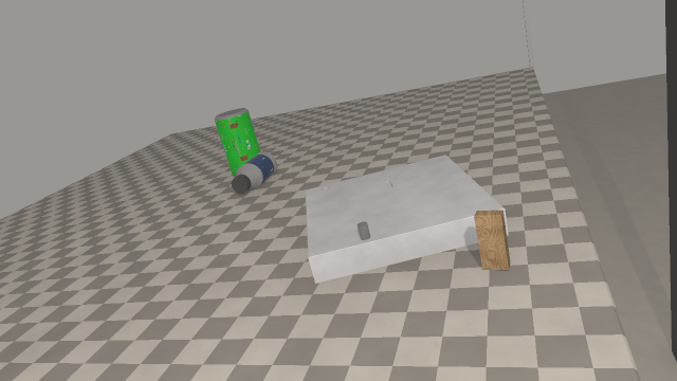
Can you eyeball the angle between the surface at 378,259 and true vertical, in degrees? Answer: 0
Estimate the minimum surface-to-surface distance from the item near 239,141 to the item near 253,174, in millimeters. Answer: 21
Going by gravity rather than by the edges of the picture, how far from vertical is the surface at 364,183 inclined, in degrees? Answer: 90
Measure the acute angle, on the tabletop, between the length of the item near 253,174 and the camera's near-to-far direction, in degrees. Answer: 21
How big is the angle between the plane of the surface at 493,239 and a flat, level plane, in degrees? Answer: 90
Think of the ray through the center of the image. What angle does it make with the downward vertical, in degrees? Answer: 71
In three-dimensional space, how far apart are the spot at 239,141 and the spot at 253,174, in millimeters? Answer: 118
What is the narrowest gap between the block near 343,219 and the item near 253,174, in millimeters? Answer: 161
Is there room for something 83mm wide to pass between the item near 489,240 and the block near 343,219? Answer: Nope.
